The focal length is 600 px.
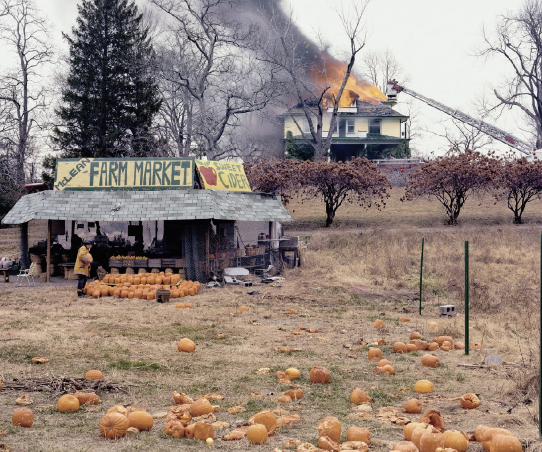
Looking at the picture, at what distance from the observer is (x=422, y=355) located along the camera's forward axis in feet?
34.7

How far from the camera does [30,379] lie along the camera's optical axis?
27.8 feet

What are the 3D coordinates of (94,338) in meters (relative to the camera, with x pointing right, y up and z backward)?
(-3.40, -2.16, -11.51)

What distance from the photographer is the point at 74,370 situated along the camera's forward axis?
29.9 ft

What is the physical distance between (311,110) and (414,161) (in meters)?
9.31

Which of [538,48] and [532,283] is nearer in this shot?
[532,283]

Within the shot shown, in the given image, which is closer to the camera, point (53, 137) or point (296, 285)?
point (296, 285)

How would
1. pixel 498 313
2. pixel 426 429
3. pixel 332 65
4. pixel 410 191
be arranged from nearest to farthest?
pixel 426 429 < pixel 498 313 < pixel 410 191 < pixel 332 65

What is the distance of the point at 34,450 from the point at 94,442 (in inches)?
22.7

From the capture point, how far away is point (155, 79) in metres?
40.2

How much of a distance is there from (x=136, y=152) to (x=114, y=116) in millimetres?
2871

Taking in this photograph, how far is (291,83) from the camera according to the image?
4207cm

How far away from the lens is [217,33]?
37.1 meters

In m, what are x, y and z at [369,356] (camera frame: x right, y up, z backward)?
(1.65, -2.18, -9.98)

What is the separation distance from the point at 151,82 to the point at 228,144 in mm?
6694

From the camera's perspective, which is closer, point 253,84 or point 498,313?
point 498,313

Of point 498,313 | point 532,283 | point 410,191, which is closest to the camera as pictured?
point 498,313

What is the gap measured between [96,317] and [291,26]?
113 ft

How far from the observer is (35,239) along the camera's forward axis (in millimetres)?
33669

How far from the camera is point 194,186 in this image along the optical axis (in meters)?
22.0

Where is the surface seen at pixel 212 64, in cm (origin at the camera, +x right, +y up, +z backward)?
(-375, 1030, -3818)

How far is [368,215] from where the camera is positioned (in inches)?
1409

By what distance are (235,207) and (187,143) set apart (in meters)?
20.3
